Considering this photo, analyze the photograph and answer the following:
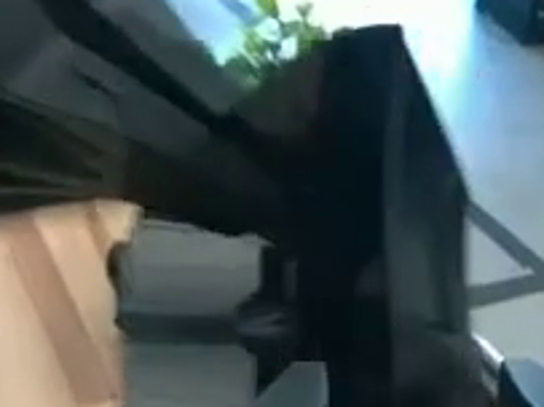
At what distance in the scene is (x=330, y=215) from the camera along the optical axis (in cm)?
16.7

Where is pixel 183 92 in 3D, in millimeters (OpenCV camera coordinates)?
(-17, -22, 179)

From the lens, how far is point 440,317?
15.8 centimetres

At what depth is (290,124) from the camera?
0.171 m

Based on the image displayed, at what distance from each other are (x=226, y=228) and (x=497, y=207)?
89.18 inches

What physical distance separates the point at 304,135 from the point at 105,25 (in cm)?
4.5

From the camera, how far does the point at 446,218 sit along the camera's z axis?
161mm

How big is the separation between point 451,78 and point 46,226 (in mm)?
2663

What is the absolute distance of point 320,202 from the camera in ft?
0.552

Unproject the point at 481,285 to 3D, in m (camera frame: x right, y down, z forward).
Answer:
(0.500, 0.194, 2.039)

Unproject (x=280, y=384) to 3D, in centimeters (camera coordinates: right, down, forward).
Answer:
(0.1, 2.0, 9.8)

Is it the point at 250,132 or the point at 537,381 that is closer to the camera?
the point at 537,381

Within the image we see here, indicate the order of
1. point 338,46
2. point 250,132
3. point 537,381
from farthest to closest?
1. point 250,132
2. point 338,46
3. point 537,381

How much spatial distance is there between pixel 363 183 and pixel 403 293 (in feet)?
0.069

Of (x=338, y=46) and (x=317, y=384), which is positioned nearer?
(x=317, y=384)

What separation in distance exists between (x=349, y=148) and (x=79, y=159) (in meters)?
0.058

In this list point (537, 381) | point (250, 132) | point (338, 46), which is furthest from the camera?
point (250, 132)

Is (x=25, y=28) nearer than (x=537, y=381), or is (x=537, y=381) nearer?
(x=537, y=381)

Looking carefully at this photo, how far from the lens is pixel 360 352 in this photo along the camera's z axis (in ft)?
0.524

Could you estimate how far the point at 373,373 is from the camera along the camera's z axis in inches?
6.11

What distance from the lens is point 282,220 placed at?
0.180 m

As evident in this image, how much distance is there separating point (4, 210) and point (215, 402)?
48.5cm

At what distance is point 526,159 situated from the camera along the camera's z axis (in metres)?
2.624
